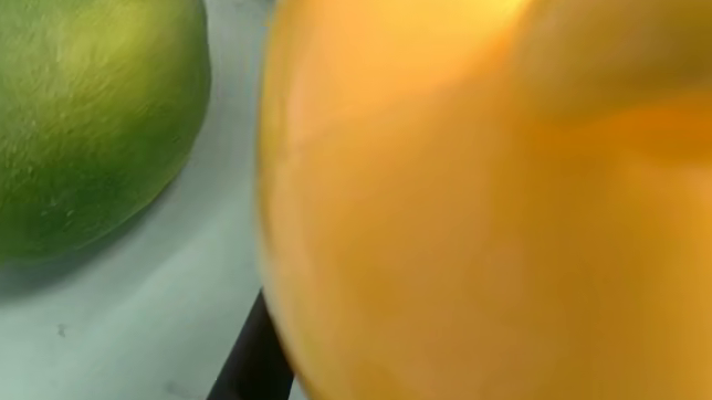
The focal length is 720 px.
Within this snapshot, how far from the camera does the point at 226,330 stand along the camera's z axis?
18.0cm

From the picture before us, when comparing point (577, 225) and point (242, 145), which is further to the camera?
point (242, 145)

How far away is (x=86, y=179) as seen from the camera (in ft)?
0.51

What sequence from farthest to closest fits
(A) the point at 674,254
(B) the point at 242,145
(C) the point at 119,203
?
(B) the point at 242,145
(C) the point at 119,203
(A) the point at 674,254

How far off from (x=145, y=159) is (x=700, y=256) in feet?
0.44

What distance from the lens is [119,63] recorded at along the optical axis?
0.15 metres

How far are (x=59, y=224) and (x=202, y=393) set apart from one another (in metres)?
0.05

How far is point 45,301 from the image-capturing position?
185 millimetres

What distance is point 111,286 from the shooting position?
0.19 metres

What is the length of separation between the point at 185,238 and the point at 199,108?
36 mm

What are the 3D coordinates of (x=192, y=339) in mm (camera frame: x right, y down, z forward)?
(-39, 34, 179)

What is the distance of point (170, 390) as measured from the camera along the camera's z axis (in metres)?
0.17

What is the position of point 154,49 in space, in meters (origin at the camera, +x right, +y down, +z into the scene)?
(-0.044, -0.033, 0.161)

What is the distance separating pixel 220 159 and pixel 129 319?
0.166 feet

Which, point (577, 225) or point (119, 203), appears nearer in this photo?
point (577, 225)

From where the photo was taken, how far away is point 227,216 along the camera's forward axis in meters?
0.20

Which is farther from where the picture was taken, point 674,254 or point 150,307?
point 150,307

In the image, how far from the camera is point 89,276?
0.19 m

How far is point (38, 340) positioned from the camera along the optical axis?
0.18 m

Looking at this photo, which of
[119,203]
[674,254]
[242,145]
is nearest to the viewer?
[674,254]

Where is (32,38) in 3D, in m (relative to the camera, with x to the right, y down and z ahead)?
(-0.063, -0.032, 0.146)

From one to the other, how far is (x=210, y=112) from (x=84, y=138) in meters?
0.07
